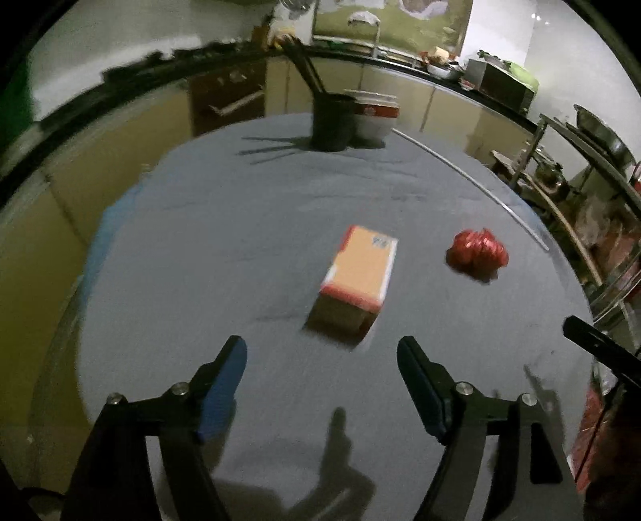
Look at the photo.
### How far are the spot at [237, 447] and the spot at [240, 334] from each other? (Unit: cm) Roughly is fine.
roughly 9 cm

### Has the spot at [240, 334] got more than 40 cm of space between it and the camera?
No

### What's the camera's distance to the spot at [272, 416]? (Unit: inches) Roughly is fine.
That's 6 in.

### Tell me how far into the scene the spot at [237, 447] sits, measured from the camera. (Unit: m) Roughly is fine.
It's about 0.13 m away.

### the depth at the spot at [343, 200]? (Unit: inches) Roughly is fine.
12 in or so.

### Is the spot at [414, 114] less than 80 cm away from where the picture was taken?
No

